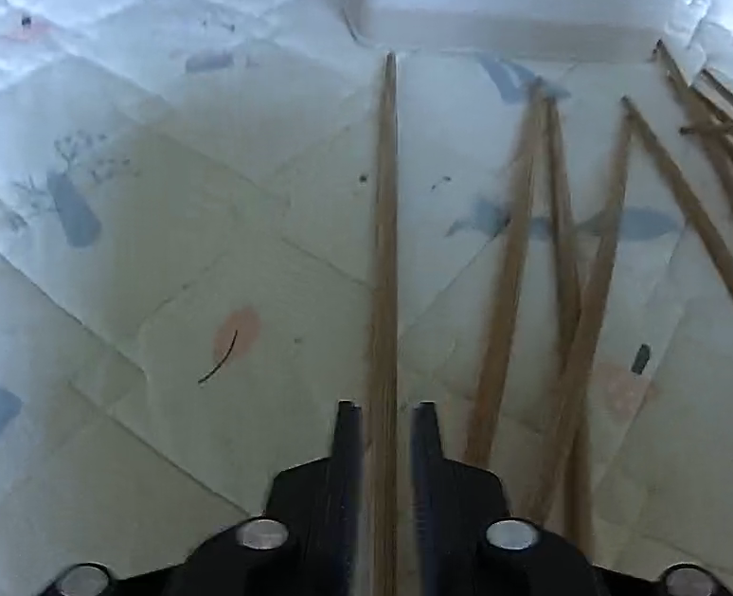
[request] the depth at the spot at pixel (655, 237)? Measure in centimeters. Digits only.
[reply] 22.1
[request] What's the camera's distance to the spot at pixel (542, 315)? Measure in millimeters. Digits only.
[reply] 193
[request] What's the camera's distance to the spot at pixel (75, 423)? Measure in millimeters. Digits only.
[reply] 152
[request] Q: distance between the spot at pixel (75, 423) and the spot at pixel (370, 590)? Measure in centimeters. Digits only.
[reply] 9.5
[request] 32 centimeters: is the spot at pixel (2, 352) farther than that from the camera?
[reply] no
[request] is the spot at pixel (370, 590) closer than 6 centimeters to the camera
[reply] no
